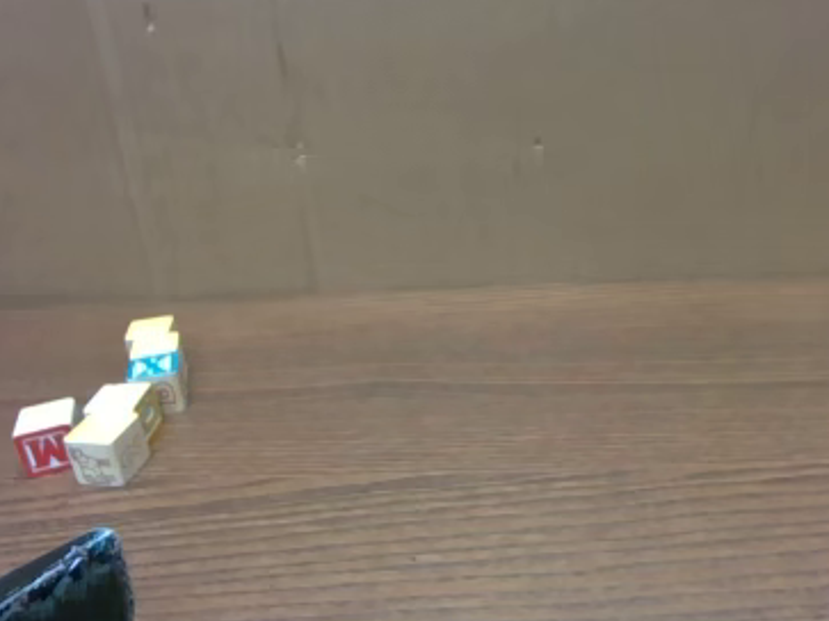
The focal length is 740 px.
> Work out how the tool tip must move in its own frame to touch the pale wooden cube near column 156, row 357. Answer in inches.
8.5 to the left, 6.5 down, 13.9 forward
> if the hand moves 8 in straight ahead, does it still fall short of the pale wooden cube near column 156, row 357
yep
